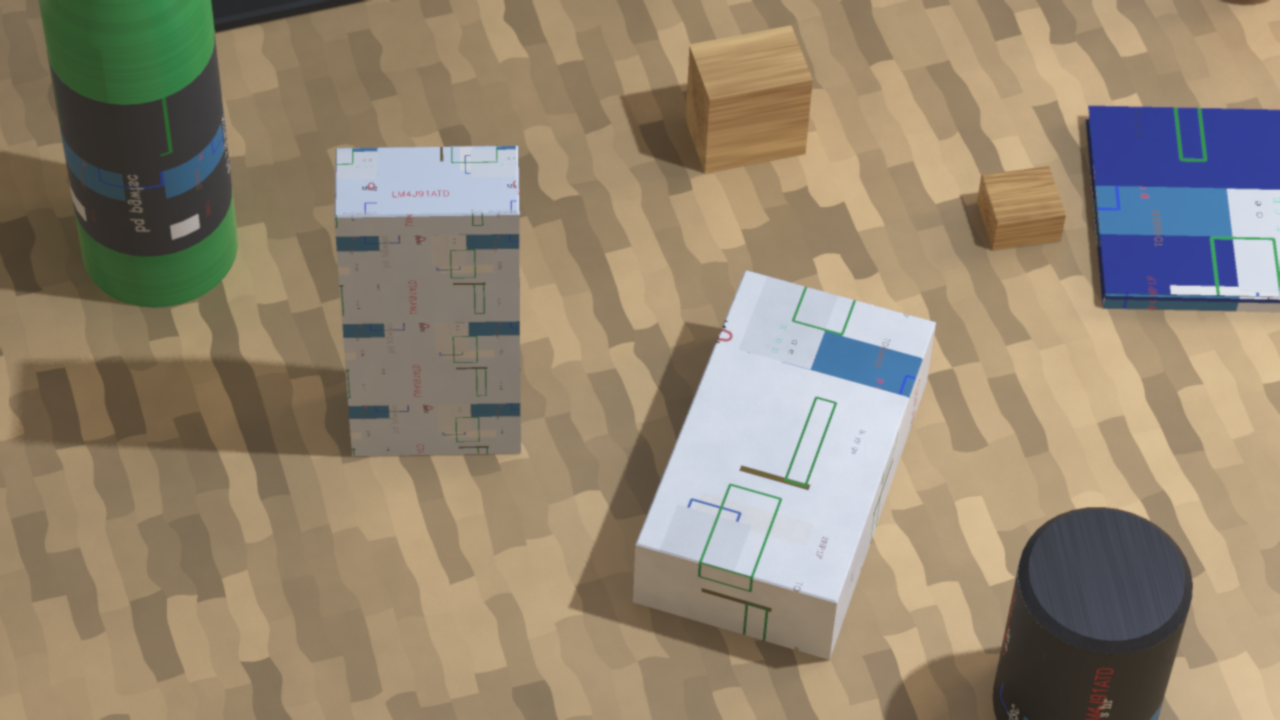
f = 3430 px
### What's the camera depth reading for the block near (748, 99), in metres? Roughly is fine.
1.7

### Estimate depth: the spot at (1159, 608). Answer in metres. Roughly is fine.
1.4

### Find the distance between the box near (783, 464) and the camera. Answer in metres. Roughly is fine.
1.6

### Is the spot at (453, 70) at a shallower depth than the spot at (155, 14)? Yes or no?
No

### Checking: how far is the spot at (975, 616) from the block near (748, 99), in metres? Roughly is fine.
0.3

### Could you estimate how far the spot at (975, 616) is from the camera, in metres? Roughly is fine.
1.6

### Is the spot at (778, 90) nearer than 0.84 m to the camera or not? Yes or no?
No

